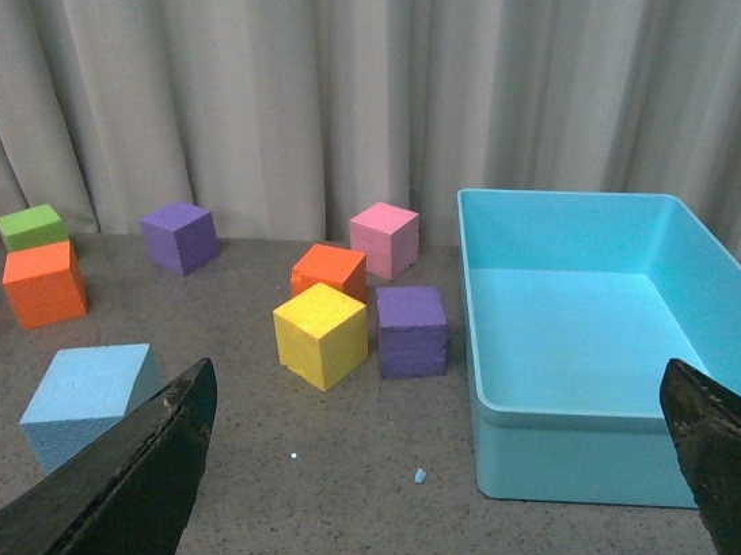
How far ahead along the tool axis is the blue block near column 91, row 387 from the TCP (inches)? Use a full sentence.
The approach depth from the fingertips to the blue block near column 91, row 387 is about 6.8 inches.
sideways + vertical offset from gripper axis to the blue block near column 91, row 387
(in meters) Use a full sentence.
The alignment correction needed for the blue block near column 91, row 387 in the tool frame is 0.193 meters to the left and 0.174 meters down.
